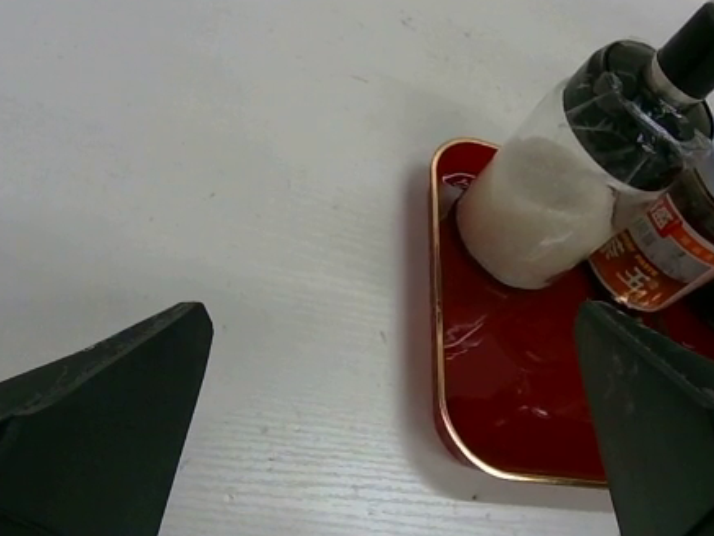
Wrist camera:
- farther item, the spot at <25, 504> vs the spot at <633, 510>: spot at <633, 510>
- the spot at <87, 437> depth (from camera) (cm): 9.9
- the spot at <276, 105>-the spot at <190, 522> closer to camera: spot at <190, 522>
- est. distance the spot at <87, 437> to the spot at <276, 105> (cm): 23.6
- the spot at <458, 425> observed depth (cm): 25.8
- the spot at <600, 466> distance from lens (cm): 27.1
